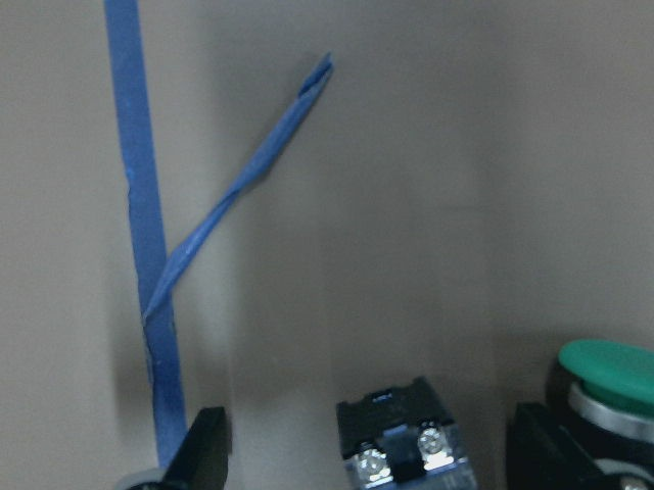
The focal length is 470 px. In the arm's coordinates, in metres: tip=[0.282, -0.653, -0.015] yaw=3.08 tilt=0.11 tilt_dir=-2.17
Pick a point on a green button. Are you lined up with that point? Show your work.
Green button: at (616, 372)
Spot straight below the gripper: (366, 416)
Error right in the picture: about 0.068 m
Error up in the picture: about 0.020 m
Picture right, in the arm's axes = (cos(yaw), sin(yaw)) = (cos(3.08), sin(3.08)) = (-0.998, 0.062)
Picture up, in the arm's axes = (-sin(yaw), cos(yaw)) = (-0.062, -0.998)
Move = error right * picture right + error up * picture up = 0.068 * (-0.998, 0.062) + 0.020 * (-0.062, -0.998) = (-0.069, -0.016) m
Goal = tip + move = (0.282, -0.653) + (-0.069, -0.016) = (0.213, -0.669) m
Length of the move = sqrt((-0.069)^2 + (-0.016)^2) = 0.071 m
Lined up (within 0.02 m)? 0.071 >= 0.02, so no
